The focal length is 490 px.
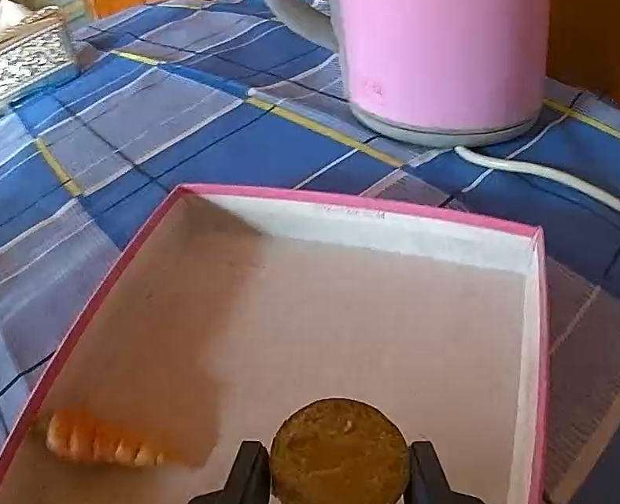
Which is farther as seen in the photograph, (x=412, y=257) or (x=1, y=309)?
(x=1, y=309)

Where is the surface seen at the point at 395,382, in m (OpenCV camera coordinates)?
(0.033, 0.051, 0.182)

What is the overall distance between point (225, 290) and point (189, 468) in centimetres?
8.8

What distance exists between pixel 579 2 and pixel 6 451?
1.583 feet

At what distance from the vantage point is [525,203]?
25.2cm

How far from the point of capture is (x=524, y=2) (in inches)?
9.31

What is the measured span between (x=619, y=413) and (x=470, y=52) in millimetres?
208

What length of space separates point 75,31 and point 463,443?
888 mm

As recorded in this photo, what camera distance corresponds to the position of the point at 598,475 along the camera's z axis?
14.5 centimetres

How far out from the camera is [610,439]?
15.4cm

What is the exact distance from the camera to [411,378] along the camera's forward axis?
18.3 cm

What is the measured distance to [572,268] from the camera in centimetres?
21.5

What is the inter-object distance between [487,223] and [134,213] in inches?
8.28

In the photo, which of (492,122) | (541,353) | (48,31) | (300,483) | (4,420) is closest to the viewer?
(300,483)

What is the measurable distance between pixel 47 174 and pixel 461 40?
1.077ft

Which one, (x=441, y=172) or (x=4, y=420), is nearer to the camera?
(x=4, y=420)

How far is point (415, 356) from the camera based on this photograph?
0.190 metres

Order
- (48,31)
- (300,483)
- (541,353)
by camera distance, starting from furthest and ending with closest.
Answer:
1. (48,31)
2. (541,353)
3. (300,483)

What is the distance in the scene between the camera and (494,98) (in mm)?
272

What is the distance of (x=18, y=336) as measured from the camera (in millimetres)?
228

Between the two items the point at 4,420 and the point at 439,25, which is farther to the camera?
the point at 439,25

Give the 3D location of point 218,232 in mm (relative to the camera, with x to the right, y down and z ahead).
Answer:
(-48, -11, 253)

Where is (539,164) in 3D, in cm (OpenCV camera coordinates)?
(14.2, -5.9, 27.8)
